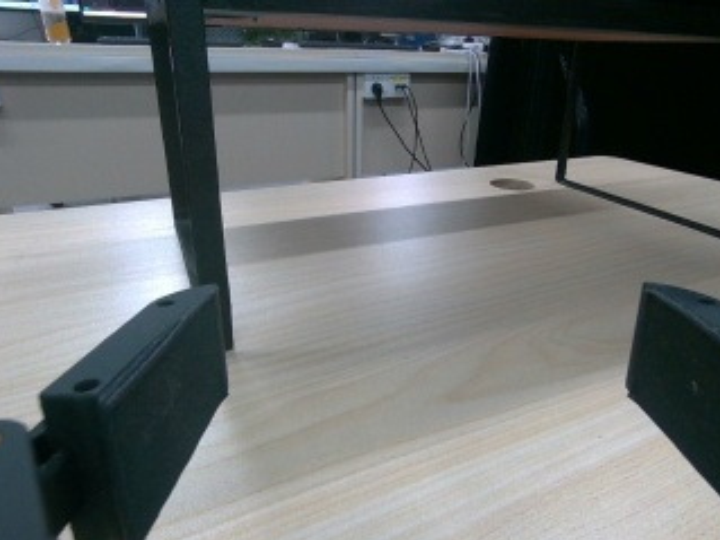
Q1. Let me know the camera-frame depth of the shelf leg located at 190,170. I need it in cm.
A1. 16.1 cm.

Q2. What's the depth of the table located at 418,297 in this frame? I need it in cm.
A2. 23.9 cm.

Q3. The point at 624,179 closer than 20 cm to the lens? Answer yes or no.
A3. No.

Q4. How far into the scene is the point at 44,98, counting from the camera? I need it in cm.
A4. 120.8 cm.

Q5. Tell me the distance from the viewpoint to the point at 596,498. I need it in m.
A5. 0.129 m.

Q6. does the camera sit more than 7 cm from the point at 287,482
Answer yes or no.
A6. Yes.

